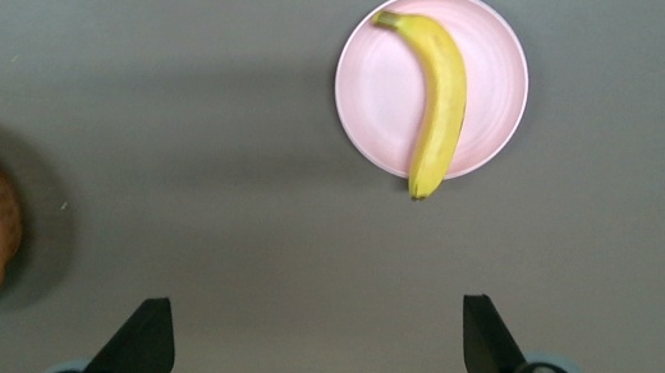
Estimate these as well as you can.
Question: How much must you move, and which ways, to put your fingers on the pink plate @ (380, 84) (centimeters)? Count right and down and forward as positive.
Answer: [+4.6, -5.9, +37.5]

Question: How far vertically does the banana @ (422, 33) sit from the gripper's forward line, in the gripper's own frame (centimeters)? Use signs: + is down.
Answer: -11.1

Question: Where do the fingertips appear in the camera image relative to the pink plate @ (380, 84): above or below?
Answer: below

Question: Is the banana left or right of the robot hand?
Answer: right

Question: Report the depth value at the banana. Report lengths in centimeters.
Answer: 48.7

